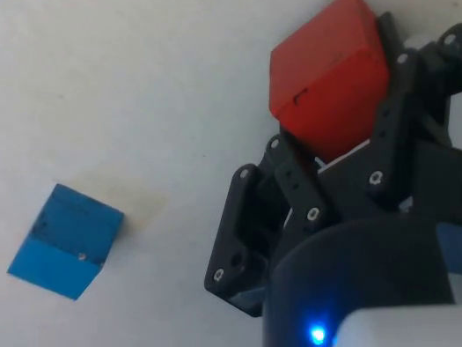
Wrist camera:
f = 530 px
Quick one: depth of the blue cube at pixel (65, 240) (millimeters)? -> 347 mm
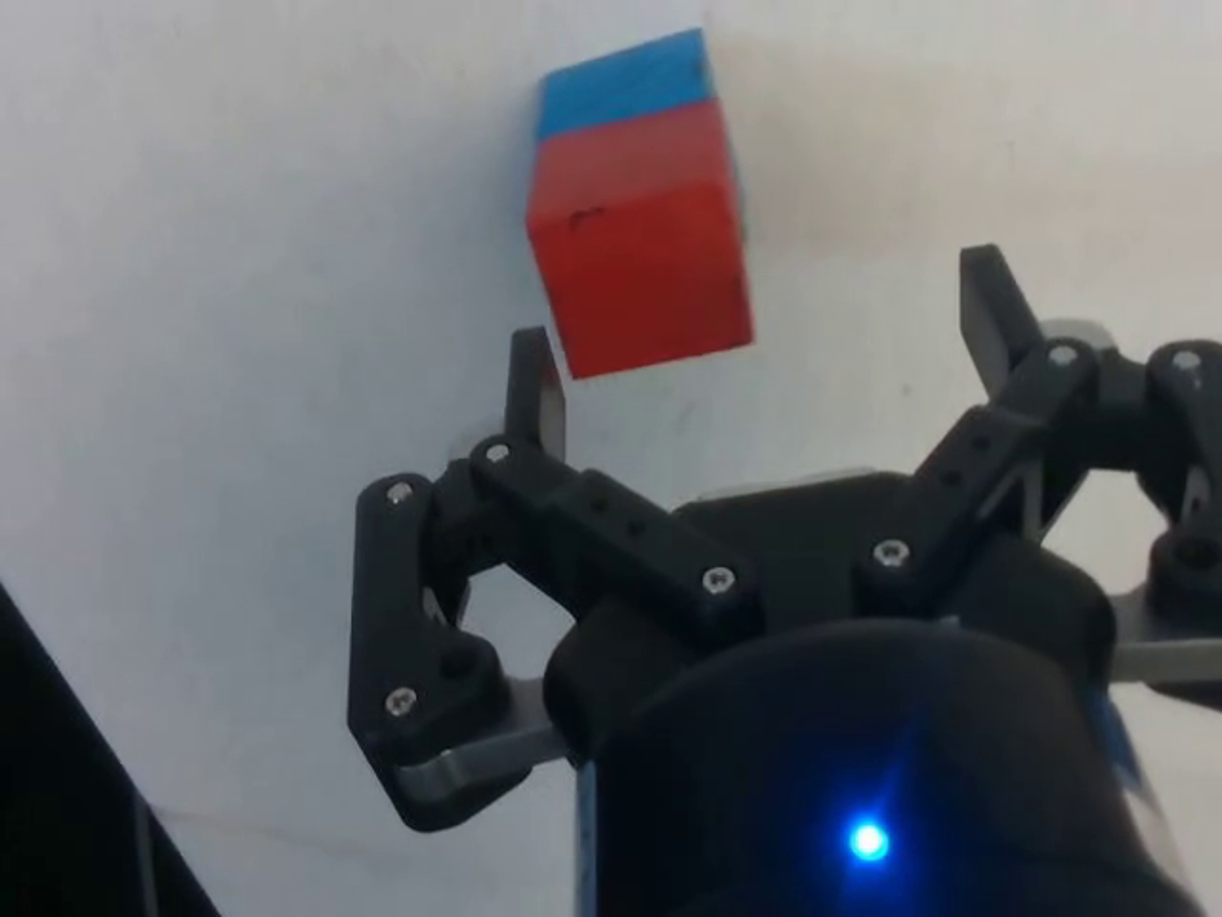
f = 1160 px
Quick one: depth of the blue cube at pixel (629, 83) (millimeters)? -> 330 mm
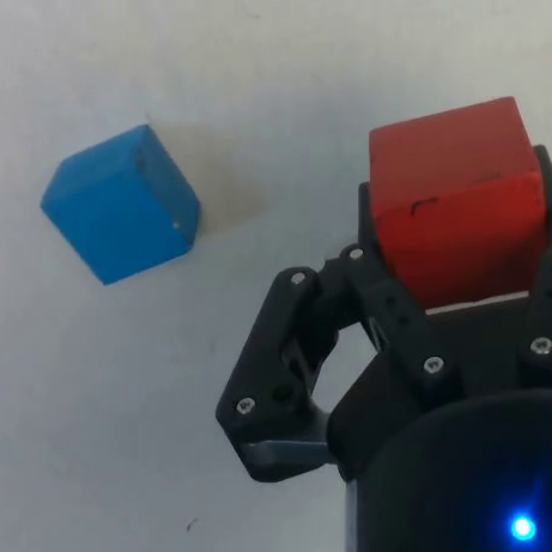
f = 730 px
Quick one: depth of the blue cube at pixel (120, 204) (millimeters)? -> 332 mm
